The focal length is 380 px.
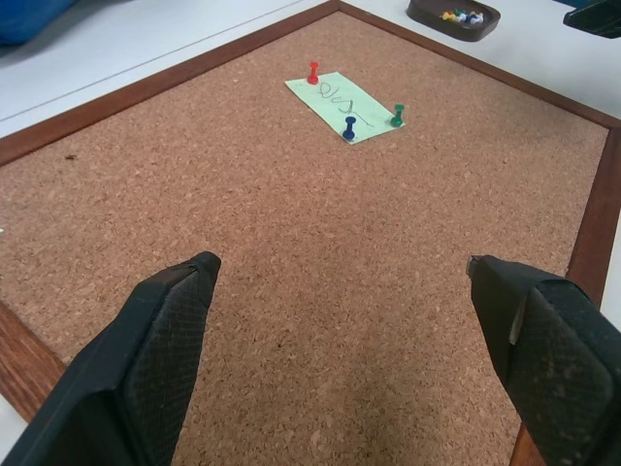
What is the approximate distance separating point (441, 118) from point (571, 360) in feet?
0.817

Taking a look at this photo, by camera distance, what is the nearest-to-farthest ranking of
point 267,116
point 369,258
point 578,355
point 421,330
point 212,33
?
point 578,355
point 421,330
point 369,258
point 267,116
point 212,33

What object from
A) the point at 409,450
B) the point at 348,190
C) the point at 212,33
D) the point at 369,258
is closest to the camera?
the point at 409,450

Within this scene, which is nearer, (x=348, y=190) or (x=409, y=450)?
(x=409, y=450)

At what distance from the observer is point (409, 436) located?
0.469 ft

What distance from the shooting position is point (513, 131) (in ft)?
0.938

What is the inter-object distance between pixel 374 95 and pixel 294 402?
22.7cm

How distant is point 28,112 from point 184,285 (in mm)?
222

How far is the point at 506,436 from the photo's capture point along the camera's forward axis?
0.484 feet

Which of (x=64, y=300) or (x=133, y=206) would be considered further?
(x=133, y=206)

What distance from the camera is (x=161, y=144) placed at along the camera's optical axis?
222mm

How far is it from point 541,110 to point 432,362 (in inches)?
10.23

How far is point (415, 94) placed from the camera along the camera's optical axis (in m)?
0.299

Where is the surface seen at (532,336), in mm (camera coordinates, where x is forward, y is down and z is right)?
(72, 19, 41)

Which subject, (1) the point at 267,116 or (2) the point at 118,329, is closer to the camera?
(2) the point at 118,329

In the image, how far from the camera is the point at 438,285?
0.187 m

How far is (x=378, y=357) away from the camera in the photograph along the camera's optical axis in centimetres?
16.1

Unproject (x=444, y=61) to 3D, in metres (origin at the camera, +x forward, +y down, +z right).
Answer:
(0.345, -0.155, 0.120)

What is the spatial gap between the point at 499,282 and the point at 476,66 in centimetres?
32.4

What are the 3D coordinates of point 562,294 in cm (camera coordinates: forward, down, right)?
(7.0, 1.1, 4.6)

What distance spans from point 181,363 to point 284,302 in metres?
0.094

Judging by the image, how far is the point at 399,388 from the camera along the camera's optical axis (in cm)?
15.4

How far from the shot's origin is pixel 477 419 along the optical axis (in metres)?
0.150
